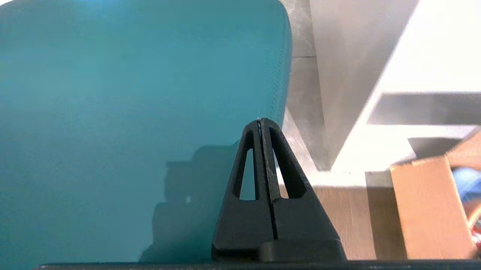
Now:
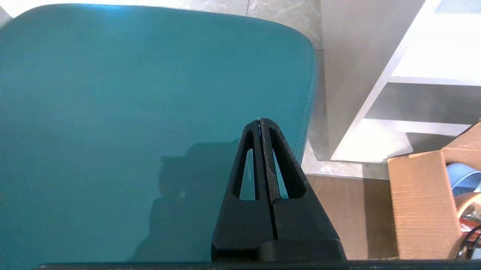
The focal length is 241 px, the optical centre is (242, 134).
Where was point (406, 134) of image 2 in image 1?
[409, 141]
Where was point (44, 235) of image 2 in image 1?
out of view
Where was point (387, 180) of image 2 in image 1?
[391, 188]
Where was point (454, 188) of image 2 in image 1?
[463, 194]
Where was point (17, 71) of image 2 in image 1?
out of view
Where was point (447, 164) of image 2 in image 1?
[452, 170]
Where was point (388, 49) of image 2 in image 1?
[382, 58]
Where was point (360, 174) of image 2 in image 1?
[364, 183]
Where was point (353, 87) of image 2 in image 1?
[350, 96]
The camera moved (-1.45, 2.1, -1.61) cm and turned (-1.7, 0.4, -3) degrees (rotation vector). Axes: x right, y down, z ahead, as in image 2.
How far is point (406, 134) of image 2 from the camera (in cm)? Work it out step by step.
Match in image 1: (409, 141)
Lens distortion: small
With the camera's turn undone = (409, 141) rotated by (1.7, -0.4, 3) degrees = (406, 142)
Disparity in y = 142 − 134 = 8 px, too small to triangulate
Depth ≈ 74.4 cm
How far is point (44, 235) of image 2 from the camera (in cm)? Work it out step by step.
Match in image 1: out of view, so can't triangulate
Depth ≈ 16.7 cm
